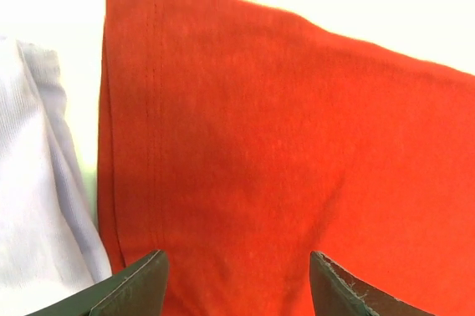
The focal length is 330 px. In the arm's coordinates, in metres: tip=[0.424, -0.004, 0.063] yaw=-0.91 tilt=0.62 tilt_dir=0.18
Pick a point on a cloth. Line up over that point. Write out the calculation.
Cloth: at (44, 254)
Spot straight below the gripper: (214, 221)
Error right in the picture ≈ -0.080 m
Error up in the picture ≈ 0.004 m
Picture right, in the arm's axes = (cos(yaw), sin(yaw)) = (cos(-0.91), sin(-0.91)) = (0.614, -0.790)
Picture up, in the arm's axes = (-sin(yaw), cos(yaw)) = (0.790, 0.614)
Move = error right × picture right + error up × picture up = -0.080 × (0.614, -0.790) + 0.004 × (0.790, 0.614) = (-0.046, 0.066) m
Target = tip + move = (0.424, -0.004) + (-0.046, 0.066) = (0.378, 0.062) m
Length of the move = √((-0.046)² + 0.066²) = 0.080 m
Lined up before moving (within 0.02 m)? 0.080 ≥ 0.02, so no
